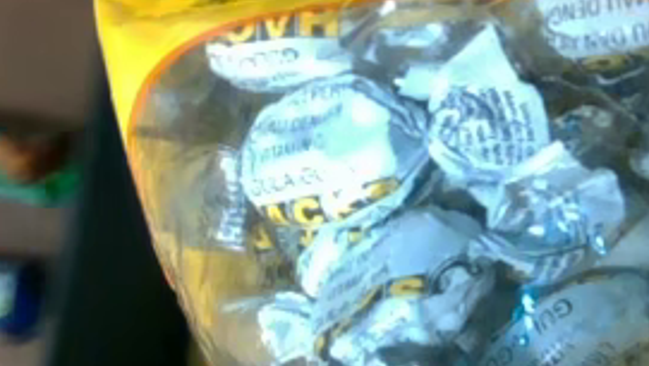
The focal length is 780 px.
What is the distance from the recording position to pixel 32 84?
33.6 centimetres

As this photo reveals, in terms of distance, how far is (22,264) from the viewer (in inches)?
12.57

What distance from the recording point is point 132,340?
25.9 cm

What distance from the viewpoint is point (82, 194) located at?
0.225 metres

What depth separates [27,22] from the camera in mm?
337

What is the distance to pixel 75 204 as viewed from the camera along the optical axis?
0.226 m

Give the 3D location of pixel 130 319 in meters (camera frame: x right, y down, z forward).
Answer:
(-0.061, 0.044, 0.255)

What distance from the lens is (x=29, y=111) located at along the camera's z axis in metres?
0.337

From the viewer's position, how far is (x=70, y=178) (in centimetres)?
30.7

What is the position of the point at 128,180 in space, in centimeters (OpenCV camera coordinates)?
(-5.7, 0.0, 23.7)

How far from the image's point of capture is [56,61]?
33.1 cm
